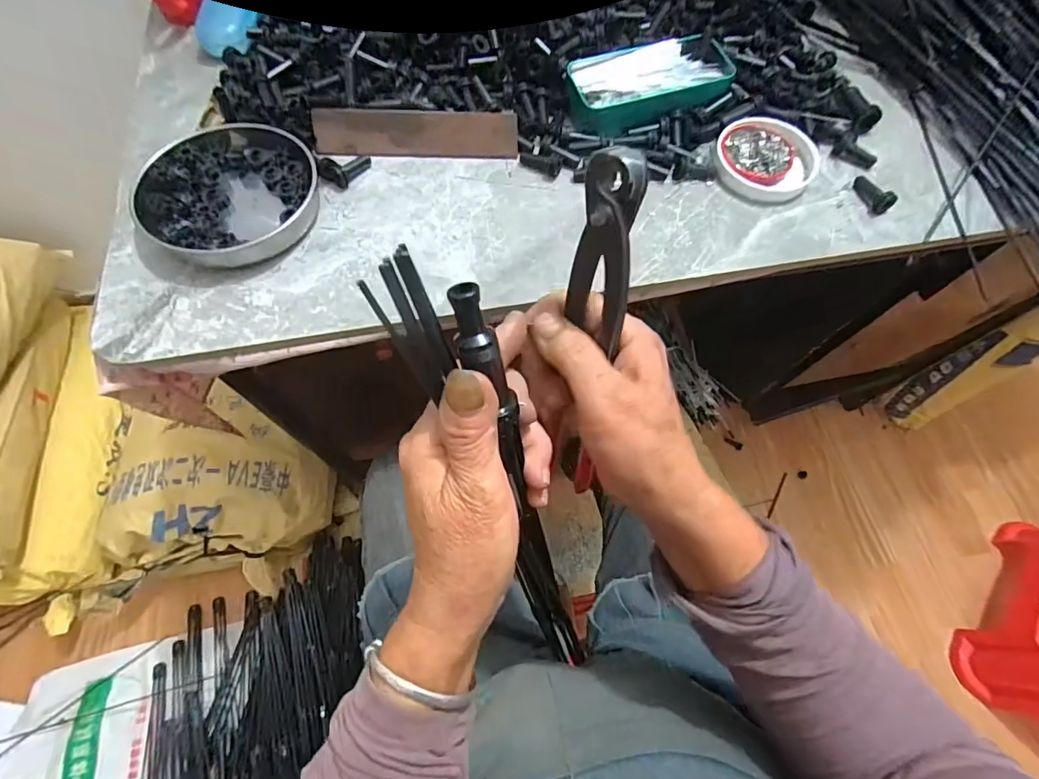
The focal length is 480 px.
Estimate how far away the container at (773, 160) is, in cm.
44.1
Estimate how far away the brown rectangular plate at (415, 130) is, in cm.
43.7
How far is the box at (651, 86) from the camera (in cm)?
45.7
